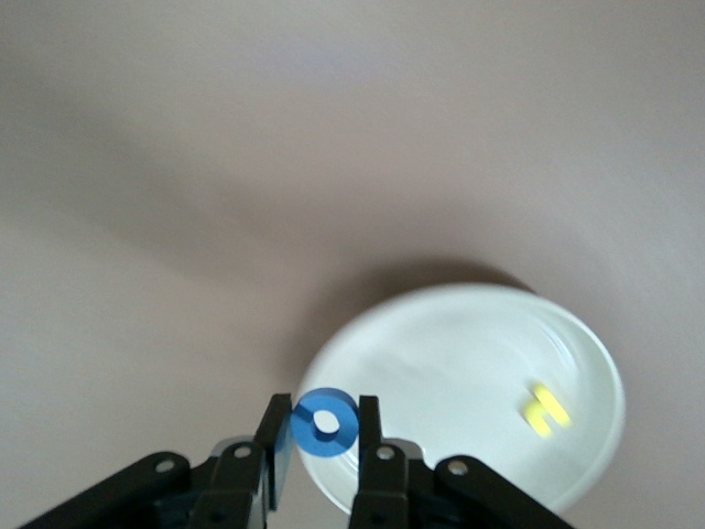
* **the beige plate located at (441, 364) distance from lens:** 27 cm
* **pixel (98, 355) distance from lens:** 27 cm
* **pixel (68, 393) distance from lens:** 28 cm
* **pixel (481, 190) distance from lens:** 23 cm
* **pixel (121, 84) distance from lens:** 21 cm
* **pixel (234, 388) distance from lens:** 28 cm
